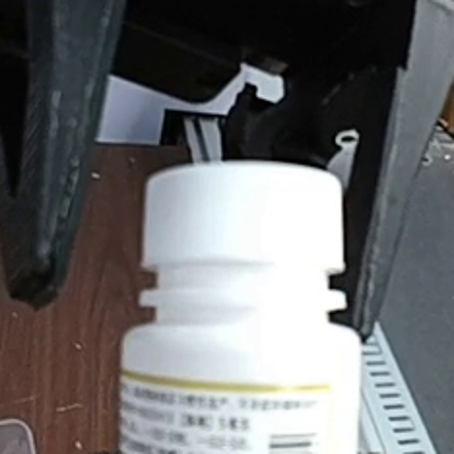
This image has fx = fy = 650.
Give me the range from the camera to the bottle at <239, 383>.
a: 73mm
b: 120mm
a: 73mm

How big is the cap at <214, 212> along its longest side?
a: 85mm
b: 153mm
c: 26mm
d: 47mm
c: 26mm

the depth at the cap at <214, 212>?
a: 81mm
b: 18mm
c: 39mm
a: 81mm

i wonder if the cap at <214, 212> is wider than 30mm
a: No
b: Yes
a: No

